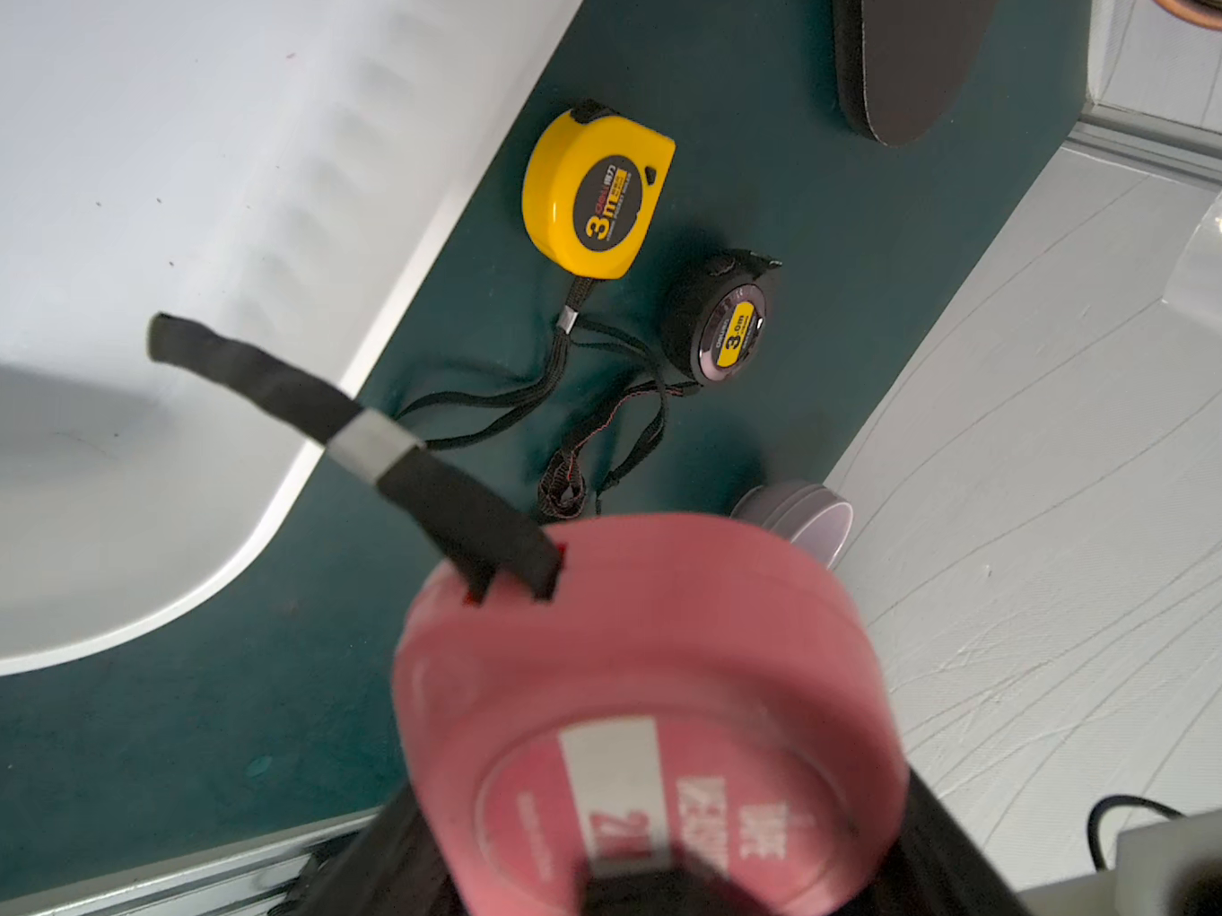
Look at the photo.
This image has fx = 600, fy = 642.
- The black tape measure: how wide? In millimetres, please.
- About 50 millimeters.
- the depth at the black tape measure? In millimetres, please.
- About 284 millimeters.
